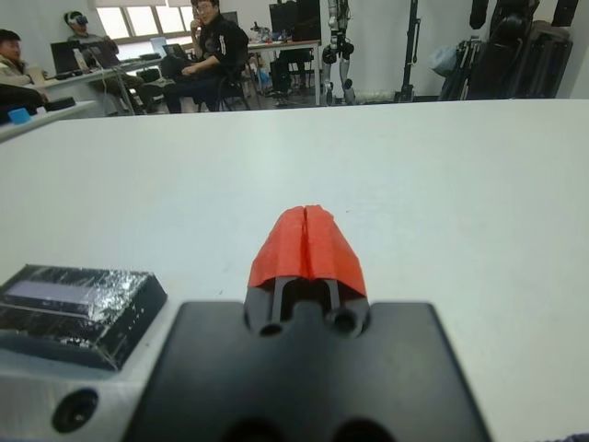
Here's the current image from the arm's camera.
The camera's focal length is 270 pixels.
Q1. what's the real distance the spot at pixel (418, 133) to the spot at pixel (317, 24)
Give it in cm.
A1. 359.2

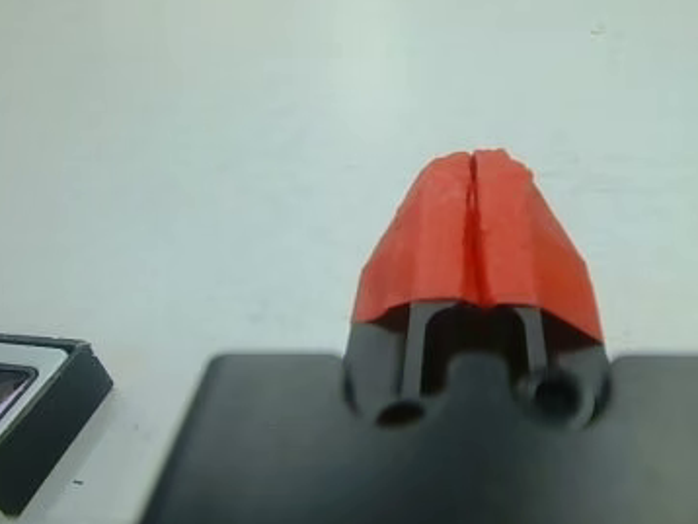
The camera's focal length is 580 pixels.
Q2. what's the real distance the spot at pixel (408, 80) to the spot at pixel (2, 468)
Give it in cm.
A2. 31.1

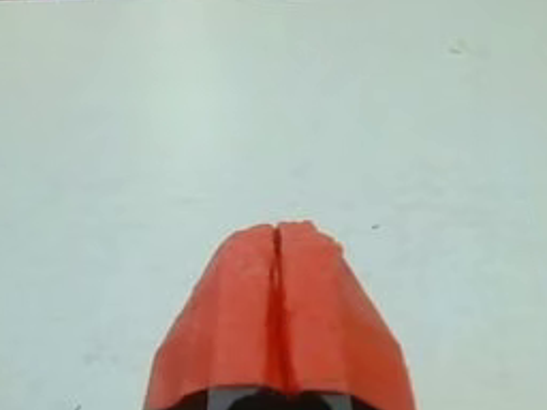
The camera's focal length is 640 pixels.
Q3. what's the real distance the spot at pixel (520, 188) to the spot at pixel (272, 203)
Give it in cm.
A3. 11.2

